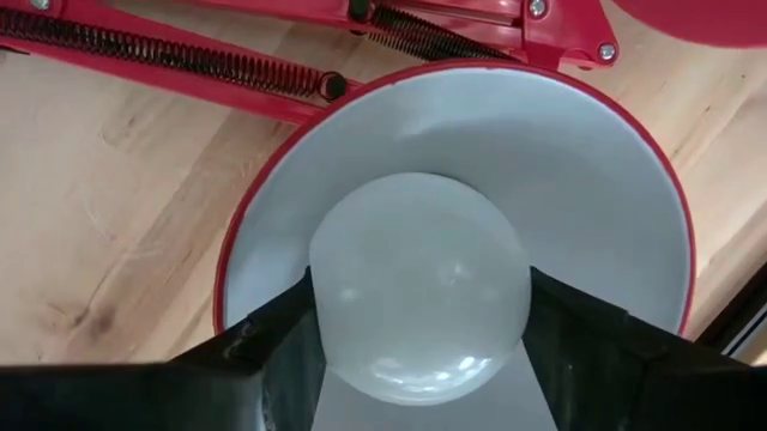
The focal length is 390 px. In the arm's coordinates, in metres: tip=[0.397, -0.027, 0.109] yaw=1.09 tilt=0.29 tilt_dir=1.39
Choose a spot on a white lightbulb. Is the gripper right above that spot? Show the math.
White lightbulb: at (420, 299)
Going straight down, the gripper lands at: (426, 283)
Gap right in the image ~ -0.009 m
Gap up in the image ~ 0.006 m, ignoring height (the point only appears below the landing spot because of the viewpoint)
Image right, in the arm's axes = (cos(yaw), sin(yaw)) = (cos(1.09), sin(1.09)) = (0.462, 0.887)
Image up, in the arm's axes = (-sin(yaw), cos(yaw)) = (-0.887, 0.462)
Move = gap right * image right + gap up * image up = -0.009 * (0.462, 0.887) + 0.006 * (-0.887, 0.462) = (-0.009, -0.005) m
Target = tip + move = (0.397, -0.027) + (-0.009, -0.005) = (0.388, -0.032) m
Length of the move = sqrt((-0.009)**2 + (-0.005)**2) = 0.010 m
Lined up (within 0.02 m)? 0.010 < 0.02, so yes
